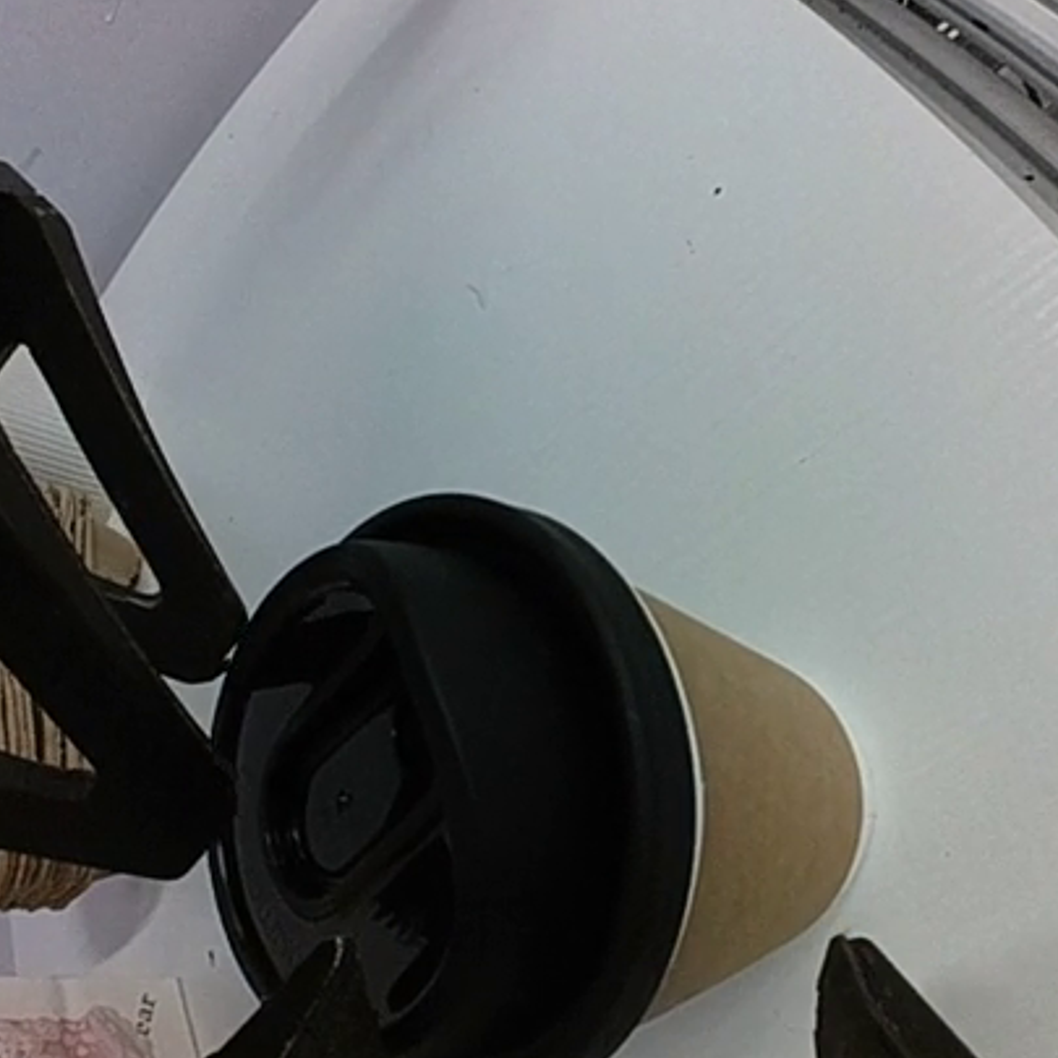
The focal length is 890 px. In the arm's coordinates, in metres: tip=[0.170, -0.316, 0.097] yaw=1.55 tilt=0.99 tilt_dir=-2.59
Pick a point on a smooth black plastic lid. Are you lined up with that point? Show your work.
Smooth black plastic lid: pixel (455, 740)
Going straight down, the gripper lands at: (599, 988)
Offset right in the picture ≈ -0.003 m
Offset up in the picture ≈ 0.028 m
Picture right, in the arm's axes = (cos(yaw), sin(yaw)) = (cos(1.55), sin(1.55)) = (0.021, 1.000)
Picture up, in the arm's axes = (-sin(yaw), cos(yaw)) = (-1.000, 0.021)
Move = offset right × picture right + offset up × picture up = -0.003 × (0.021, 1.000) + 0.028 × (-1.000, 0.021) = (-0.028, -0.002) m
Goal = tip + move = (0.170, -0.316) + (-0.028, -0.002) = (0.142, -0.318) m
Distance to move = √((-0.028)² + (-0.002)²) = 0.028 m
Lined up (within 0.02 m)? 0.028 ≥ 0.02, so no
